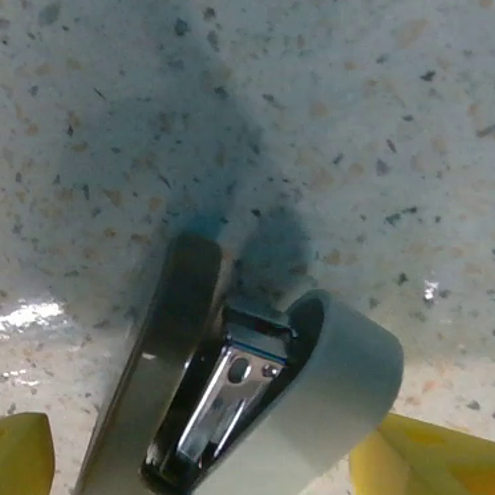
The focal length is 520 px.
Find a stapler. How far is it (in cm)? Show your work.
Pixel: (239, 400)
Opposite edges: (117, 386), (323, 472)
Apparent size = sqrt((323 - 117)^2 + (472 - 386)^2) = 223 px
Actual size ≈ 3.4 cm
Depth = focal length * actual size / apparent size = 520 * 3.4 / 223 = 7.9 cm
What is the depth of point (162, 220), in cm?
9.5
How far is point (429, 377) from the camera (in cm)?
10.4
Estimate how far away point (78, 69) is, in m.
0.085
